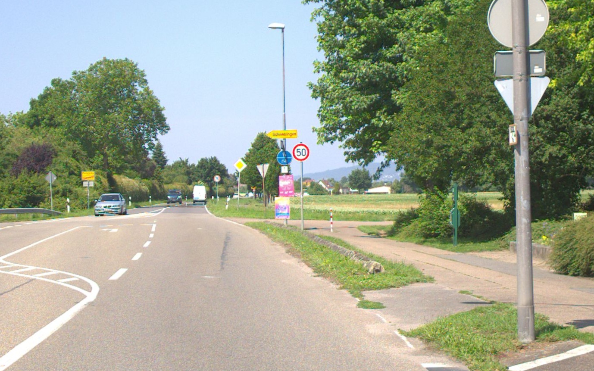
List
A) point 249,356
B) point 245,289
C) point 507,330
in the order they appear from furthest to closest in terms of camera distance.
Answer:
1. point 245,289
2. point 507,330
3. point 249,356

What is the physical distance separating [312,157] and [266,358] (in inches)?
1377

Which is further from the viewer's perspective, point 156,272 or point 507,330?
point 156,272

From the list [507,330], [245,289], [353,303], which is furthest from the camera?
[245,289]

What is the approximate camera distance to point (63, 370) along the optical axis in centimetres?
1236

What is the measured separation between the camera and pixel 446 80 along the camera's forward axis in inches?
1646

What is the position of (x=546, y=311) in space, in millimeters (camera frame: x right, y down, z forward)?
(2965, 1484, 17628)

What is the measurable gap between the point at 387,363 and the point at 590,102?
28.5 m

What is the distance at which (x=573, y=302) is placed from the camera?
19735 millimetres

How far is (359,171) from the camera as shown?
48.4 m

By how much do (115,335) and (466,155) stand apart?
27.0 m

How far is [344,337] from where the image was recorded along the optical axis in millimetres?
15367

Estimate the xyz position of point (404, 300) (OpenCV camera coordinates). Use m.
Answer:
(1.45, 1.54, 19.97)

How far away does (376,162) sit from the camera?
5392cm

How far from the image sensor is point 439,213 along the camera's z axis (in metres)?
49.3

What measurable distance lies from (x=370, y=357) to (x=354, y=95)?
38419mm

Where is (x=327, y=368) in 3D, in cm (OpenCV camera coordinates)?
(26, 159, 1287)

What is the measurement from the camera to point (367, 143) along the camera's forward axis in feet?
175

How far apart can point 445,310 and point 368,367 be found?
18.7 ft

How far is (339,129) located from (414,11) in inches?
209

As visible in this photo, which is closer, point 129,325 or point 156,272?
point 129,325

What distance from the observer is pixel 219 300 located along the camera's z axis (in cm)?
1984
